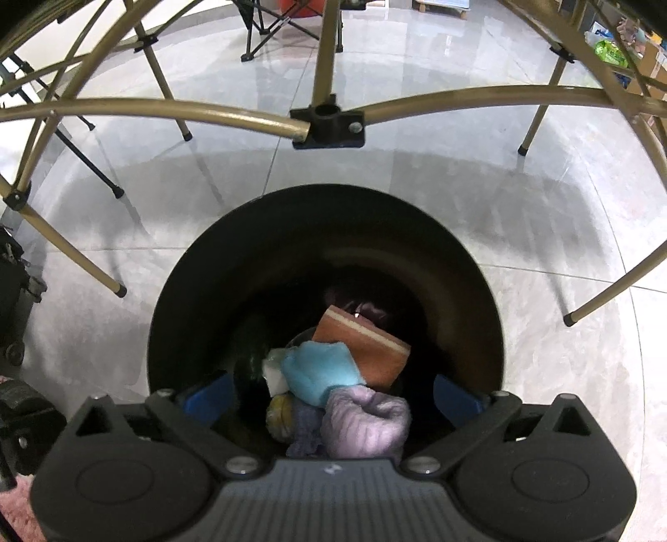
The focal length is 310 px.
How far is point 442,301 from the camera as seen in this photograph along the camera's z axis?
0.230 metres

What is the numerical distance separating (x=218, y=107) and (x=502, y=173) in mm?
605

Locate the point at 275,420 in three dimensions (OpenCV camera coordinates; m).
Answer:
(-0.065, 0.128, 0.313)

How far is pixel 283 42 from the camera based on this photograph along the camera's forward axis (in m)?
0.834

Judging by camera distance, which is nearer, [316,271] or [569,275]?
[316,271]

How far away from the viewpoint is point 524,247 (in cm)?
48.6

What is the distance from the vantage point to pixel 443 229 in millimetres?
184

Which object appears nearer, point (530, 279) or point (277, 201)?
point (277, 201)

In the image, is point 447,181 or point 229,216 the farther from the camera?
point 447,181

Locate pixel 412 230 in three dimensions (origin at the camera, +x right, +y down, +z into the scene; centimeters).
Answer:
(5.4, -5.0, 20.7)

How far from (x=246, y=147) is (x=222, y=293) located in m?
0.501

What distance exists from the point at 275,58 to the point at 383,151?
610 millimetres

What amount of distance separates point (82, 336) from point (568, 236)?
3.282ft

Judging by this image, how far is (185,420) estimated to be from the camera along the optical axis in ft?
0.230

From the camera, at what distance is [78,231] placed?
555mm

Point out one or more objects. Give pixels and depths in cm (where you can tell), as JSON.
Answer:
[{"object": "purple knit cloth", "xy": [367, 421], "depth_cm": 21.5}, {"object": "blue fluffy cloth", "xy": [319, 371], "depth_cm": 27.9}, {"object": "small white block", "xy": [273, 375]}, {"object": "black bin", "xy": [188, 267], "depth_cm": 19.1}, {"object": "orange sponge", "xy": [363, 346], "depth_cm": 31.1}]

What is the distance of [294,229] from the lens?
0.236 metres

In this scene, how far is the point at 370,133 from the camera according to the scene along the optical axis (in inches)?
23.56
